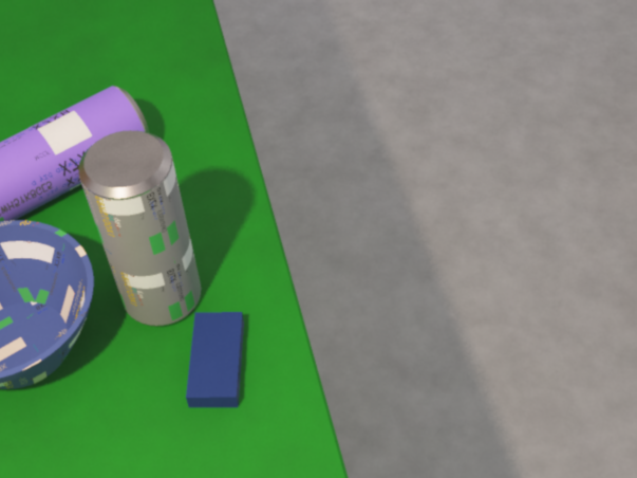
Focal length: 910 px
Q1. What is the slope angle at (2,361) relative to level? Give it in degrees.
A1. Around 0 degrees

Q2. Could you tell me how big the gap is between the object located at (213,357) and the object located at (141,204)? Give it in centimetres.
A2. Around 0.7 cm

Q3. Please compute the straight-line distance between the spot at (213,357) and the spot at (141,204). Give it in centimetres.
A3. Around 11.8 cm

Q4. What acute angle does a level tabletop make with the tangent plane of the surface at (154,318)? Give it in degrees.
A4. Around 90 degrees

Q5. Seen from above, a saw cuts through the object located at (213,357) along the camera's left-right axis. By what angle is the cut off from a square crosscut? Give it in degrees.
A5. Around 3 degrees

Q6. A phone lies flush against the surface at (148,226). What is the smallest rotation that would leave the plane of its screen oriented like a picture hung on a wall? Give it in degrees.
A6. Around 0 degrees

